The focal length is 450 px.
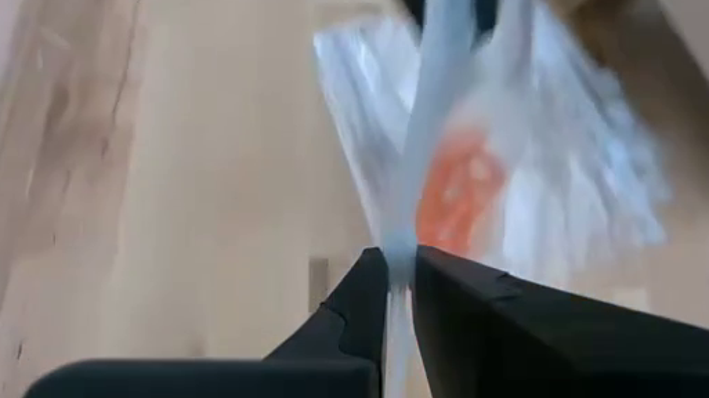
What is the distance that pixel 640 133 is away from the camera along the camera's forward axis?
266mm

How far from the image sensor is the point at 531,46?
0.902 feet

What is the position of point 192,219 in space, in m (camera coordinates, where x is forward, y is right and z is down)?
(0.215, -0.078, 0.010)

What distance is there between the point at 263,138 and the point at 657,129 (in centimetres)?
23.5

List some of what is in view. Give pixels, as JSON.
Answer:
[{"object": "orange blot", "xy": [456, 196]}]

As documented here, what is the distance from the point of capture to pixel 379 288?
8.1 cm

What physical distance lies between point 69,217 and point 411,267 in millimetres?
182

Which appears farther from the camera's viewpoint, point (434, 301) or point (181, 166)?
point (181, 166)

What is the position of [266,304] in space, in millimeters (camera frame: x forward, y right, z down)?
(208, -41, 49)

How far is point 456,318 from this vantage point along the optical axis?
0.239 ft

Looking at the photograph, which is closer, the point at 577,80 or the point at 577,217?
the point at 577,217

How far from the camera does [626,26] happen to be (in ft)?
0.96

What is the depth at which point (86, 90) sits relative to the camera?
0.749ft

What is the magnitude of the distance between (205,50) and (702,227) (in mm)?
297

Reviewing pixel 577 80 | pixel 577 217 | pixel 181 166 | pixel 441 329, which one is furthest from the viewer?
pixel 577 80

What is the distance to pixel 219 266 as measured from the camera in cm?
21.0

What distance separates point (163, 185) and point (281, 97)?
0.08 metres

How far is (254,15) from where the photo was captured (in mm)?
256
